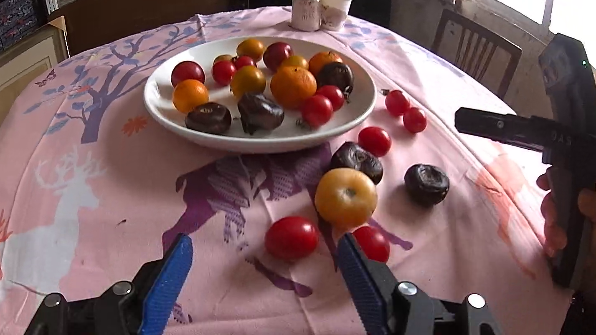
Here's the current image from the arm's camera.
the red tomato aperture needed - 3.3 cm
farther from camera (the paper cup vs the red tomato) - the paper cup
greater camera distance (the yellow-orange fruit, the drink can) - the drink can
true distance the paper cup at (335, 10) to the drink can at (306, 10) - 6.7 cm
